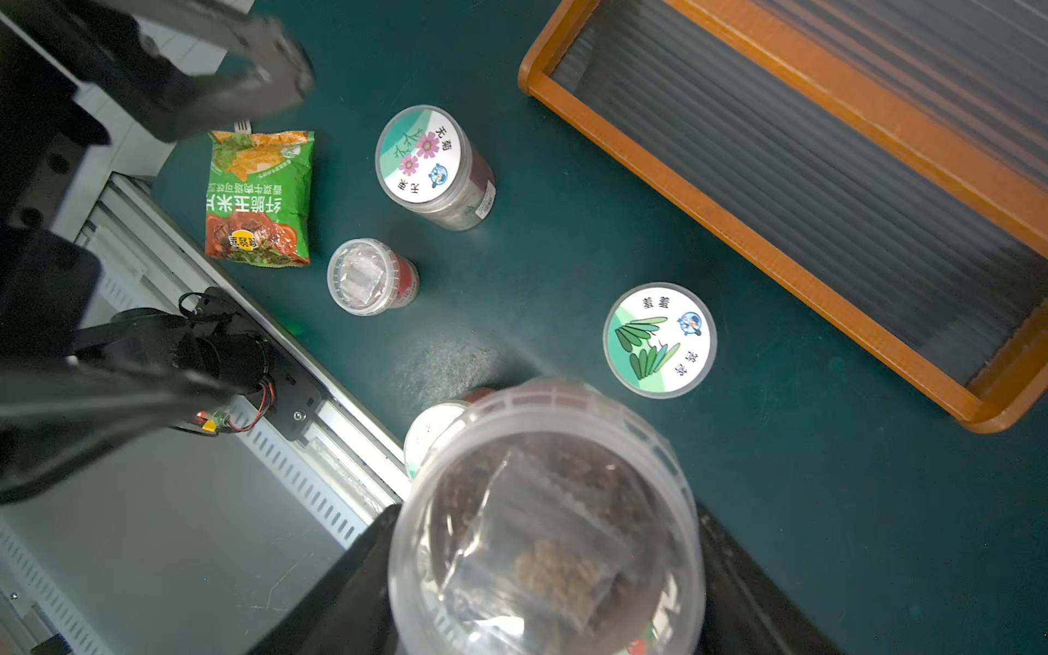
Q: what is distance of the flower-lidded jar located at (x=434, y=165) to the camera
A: 12.3 in.
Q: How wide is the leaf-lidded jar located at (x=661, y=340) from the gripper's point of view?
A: 3.3 in.
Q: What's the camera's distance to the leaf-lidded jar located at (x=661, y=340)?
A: 11.1 in.
